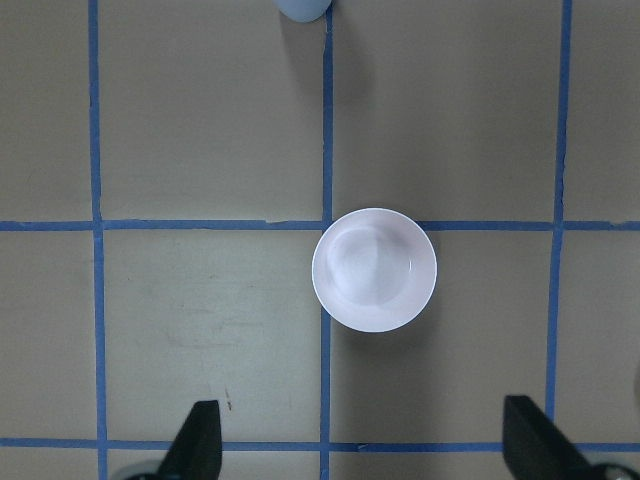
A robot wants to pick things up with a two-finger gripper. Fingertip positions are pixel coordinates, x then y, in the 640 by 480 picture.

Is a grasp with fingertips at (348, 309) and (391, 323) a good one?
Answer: No

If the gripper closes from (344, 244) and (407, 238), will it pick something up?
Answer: No

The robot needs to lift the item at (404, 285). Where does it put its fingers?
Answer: [[388, 267], [451, 260]]

